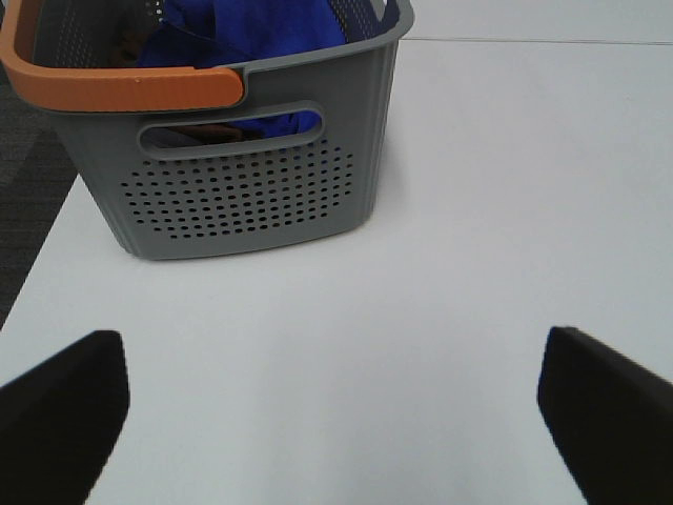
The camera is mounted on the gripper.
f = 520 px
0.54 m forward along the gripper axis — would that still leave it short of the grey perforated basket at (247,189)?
No
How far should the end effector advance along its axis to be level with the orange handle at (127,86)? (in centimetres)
21.0 cm
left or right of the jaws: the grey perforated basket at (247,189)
Left
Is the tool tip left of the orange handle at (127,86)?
No
